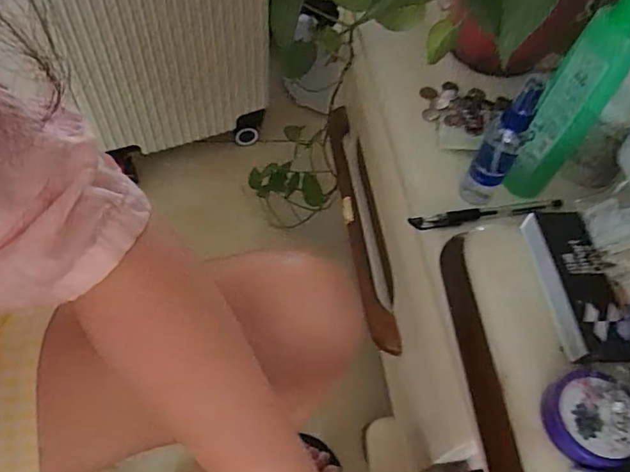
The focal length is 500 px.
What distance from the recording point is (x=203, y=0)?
29.37 inches

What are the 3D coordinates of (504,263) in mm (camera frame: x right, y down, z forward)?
(136, 20, 367)

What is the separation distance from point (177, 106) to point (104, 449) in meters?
0.68

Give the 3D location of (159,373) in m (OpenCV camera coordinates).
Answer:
(-0.086, 0.076, 0.271)

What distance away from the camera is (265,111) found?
0.97 meters

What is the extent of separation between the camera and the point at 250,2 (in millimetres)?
702

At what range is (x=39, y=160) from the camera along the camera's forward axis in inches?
9.34

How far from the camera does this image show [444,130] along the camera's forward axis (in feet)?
1.70

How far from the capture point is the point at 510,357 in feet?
1.09

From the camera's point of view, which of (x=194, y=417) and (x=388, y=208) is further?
(x=388, y=208)

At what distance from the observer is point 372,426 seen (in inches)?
24.96

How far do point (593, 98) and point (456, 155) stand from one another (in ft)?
0.41

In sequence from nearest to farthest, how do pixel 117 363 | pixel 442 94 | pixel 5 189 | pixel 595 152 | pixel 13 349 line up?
pixel 5 189 → pixel 117 363 → pixel 13 349 → pixel 595 152 → pixel 442 94

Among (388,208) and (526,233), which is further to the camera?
(388,208)

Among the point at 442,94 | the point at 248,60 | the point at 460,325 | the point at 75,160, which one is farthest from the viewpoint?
the point at 248,60

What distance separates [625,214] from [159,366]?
1.021 feet

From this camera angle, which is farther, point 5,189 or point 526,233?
point 526,233

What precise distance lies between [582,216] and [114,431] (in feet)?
1.19

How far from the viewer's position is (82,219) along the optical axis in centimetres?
25.5

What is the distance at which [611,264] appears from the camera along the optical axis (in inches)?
13.07

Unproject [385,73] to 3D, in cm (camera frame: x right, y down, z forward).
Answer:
(8.5, -19.6, 60.8)

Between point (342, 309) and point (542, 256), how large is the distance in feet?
0.47

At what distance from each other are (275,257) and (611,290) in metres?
0.22
